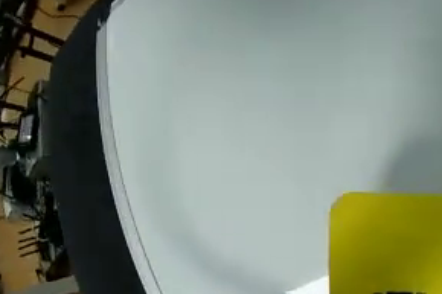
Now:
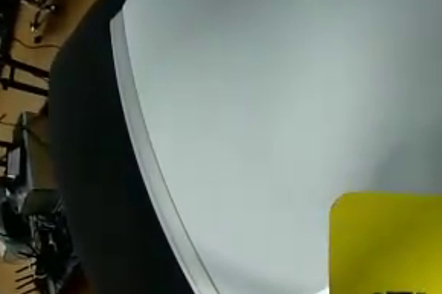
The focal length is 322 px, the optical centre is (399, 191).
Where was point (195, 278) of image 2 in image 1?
[144, 275]
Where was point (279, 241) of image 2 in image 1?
[203, 257]
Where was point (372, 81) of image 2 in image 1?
[285, 121]
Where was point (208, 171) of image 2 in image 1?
[155, 187]
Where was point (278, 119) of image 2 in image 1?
[207, 150]
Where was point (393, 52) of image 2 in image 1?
[308, 92]
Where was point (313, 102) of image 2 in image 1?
[234, 137]
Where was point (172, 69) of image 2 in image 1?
[136, 90]
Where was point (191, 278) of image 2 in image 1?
[141, 274]
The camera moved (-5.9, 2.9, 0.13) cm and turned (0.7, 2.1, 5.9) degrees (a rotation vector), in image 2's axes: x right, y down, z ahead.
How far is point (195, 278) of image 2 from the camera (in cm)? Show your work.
Same point in image 1: (144, 275)
Lens distortion: too large to triangulate
Depth by eye ≈ 16.4 cm
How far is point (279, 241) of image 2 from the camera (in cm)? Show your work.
Same point in image 1: (203, 257)
Lens distortion: too large to triangulate
Depth by eye ≈ 16.4 cm
